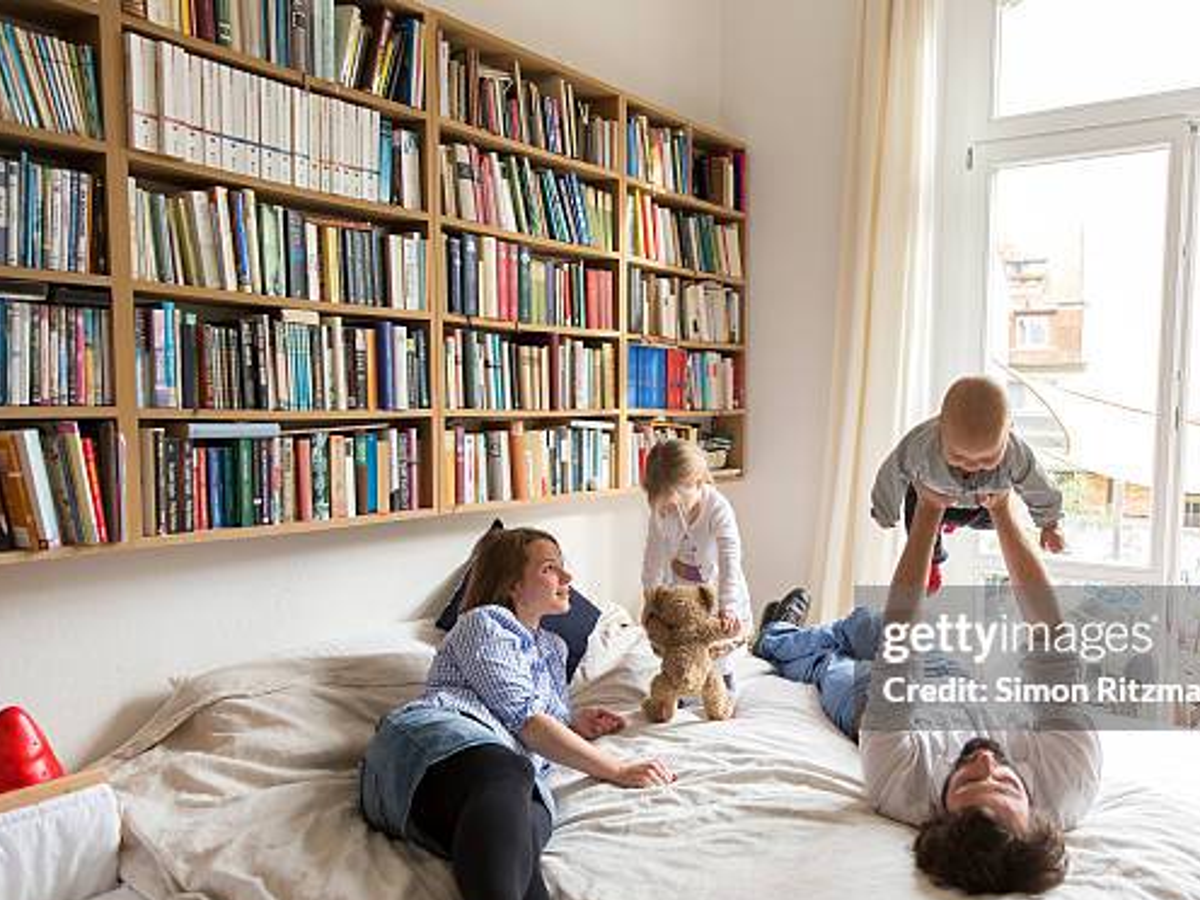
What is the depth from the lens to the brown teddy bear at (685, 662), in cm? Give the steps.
Edges: (666, 586), (666, 723)
Actual size across the line of sight ≈ 32.8 cm
Size in pixels = 723 - 586 = 137 px
Focal length ≈ 930 px
Distance from the camera = focal length * actual size / size in pixels = 930 * 32.8 / 137 = 222.7 cm
